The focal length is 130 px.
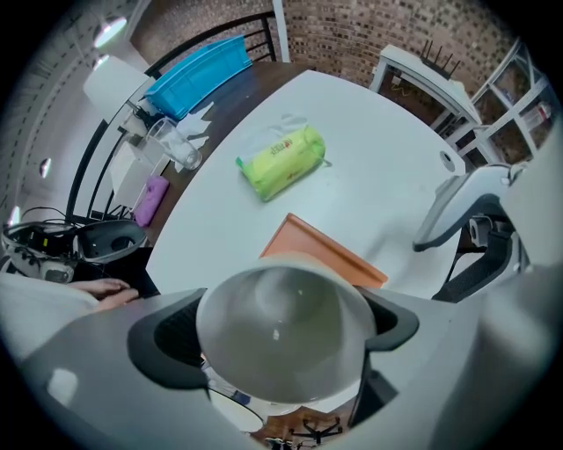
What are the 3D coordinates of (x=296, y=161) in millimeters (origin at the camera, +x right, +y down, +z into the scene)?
(21, -93, 189)

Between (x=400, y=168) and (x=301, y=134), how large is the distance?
222 millimetres

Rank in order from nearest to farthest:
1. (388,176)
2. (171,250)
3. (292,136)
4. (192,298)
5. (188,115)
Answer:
(192,298) < (292,136) < (388,176) < (171,250) < (188,115)

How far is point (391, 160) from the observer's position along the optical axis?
216 mm

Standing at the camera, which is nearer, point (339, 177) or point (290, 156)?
point (290, 156)

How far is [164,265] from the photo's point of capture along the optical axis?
0.259 meters

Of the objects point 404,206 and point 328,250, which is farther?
point 404,206

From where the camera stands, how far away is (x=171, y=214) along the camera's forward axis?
0.274m

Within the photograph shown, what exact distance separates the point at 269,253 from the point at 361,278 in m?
0.108

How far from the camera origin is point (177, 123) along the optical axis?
1.125 ft

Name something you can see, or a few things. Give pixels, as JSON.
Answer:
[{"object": "blue bin", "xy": [198, 75]}, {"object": "white cup", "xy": [280, 330]}]

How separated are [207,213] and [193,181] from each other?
9.7 cm

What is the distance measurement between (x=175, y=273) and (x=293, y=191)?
32.3 cm

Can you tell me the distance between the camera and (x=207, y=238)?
9.71 inches

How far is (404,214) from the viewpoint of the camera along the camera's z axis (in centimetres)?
19.6

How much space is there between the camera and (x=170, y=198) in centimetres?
29.0

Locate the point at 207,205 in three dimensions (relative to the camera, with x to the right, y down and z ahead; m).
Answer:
(-0.158, -0.037, 0.258)

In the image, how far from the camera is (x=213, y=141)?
0.956ft
